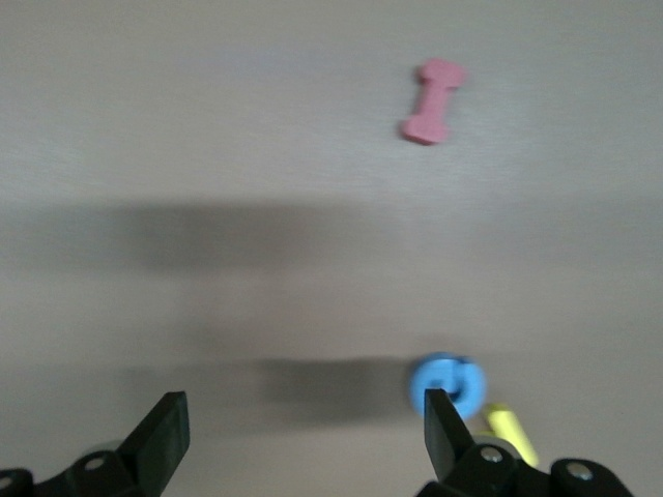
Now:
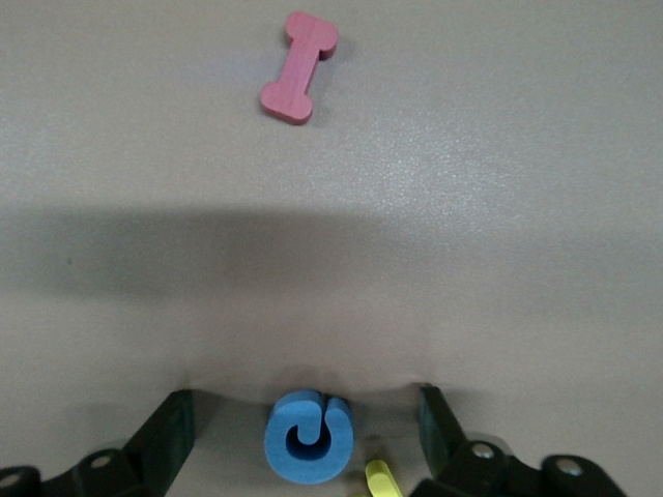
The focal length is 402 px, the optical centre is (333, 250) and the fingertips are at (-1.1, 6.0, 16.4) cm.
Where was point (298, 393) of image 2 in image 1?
[435, 356]
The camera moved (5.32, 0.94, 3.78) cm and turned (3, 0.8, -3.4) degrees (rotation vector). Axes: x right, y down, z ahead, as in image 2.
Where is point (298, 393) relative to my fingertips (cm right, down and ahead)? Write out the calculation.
Match in image 1: (435, 356)
Lens distortion: small
With the camera's turn undone = (435, 356) rotated by (-3, -0.8, 3.4) degrees = (423, 384)
Parallax in x = 423 - 298 = 125 px
Pixels from centre = 423 - 333 = 90 px
Depth = (focal length * move right - pixels from centre * move ahead) / parallax = (402 * 5.32 - 90 * 3.78) / 125 = (2138.64 - 340.2) / 125 = 1798.44 / 125 = 14.4 cm
Right of the camera = (x - centre x) * depth / focal length = (298 - 333) * 14.4 / 402 = -1.3 cm
Down from the camera = (y - centre y) * depth / focal length = (393 - 250) * 14.4 / 402 = 5.1 cm
Offset = (right, down, depth) - fingertips = (-1.3, 5.1, 14.4) - (-1.1, 6.0, 16.4) = (-0.2, -0.9, -2.0) cm
Is that point where the fingertips would close? maybe
